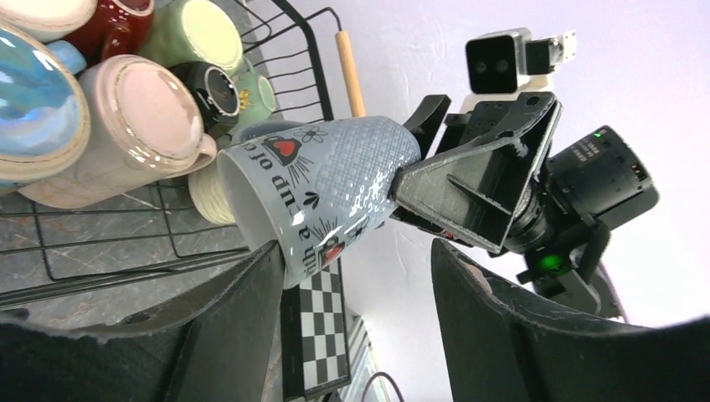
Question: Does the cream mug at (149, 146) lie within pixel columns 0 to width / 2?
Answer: Yes.

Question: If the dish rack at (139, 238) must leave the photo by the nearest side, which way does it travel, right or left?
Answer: Left.

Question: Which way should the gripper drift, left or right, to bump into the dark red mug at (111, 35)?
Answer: Left.

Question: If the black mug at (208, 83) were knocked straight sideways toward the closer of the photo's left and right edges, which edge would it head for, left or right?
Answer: Left.

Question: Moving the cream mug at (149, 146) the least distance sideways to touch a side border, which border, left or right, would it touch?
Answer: Left.

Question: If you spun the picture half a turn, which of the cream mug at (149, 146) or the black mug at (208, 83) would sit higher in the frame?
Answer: The cream mug.

